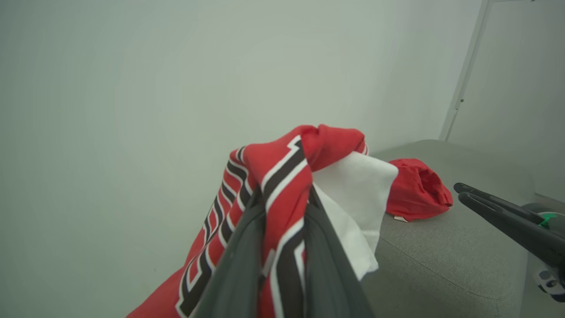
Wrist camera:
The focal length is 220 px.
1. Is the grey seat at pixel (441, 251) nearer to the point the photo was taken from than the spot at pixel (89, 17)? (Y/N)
N.
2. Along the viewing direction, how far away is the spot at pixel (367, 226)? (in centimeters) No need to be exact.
Approx. 15cm.
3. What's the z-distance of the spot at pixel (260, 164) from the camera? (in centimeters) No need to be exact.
Approx. 9cm.
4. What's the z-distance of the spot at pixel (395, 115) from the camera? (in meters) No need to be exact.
Approx. 0.98m.
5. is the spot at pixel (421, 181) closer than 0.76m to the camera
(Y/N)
Y.
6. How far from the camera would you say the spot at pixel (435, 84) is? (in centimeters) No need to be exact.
Approx. 108cm.
